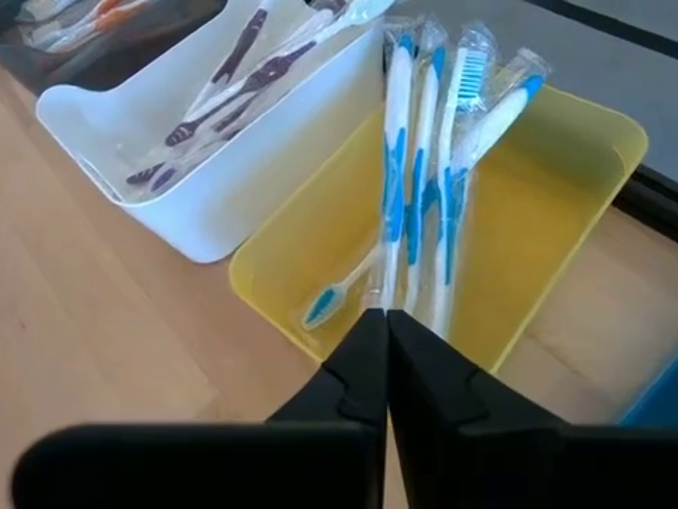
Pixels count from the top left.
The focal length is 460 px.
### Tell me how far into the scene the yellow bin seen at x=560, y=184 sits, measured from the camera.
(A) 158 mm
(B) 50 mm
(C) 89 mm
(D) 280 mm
(D)

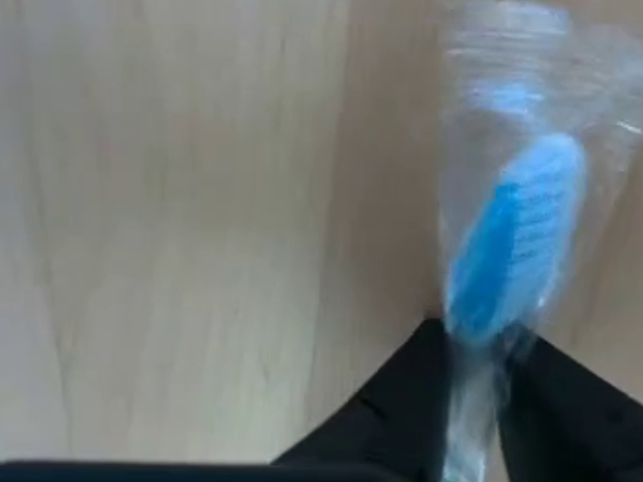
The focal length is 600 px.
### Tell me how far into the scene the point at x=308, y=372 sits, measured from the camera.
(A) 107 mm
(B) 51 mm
(A)

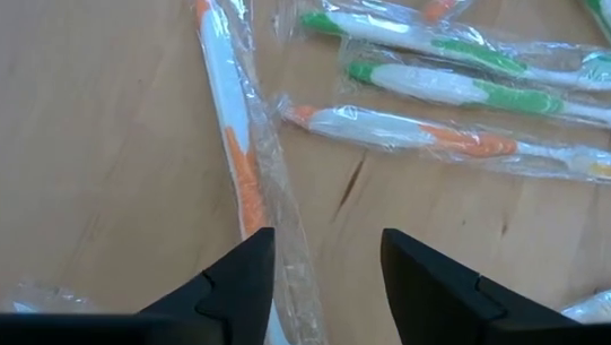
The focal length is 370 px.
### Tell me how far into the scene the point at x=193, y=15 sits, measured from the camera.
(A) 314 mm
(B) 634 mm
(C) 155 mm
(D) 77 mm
(C)

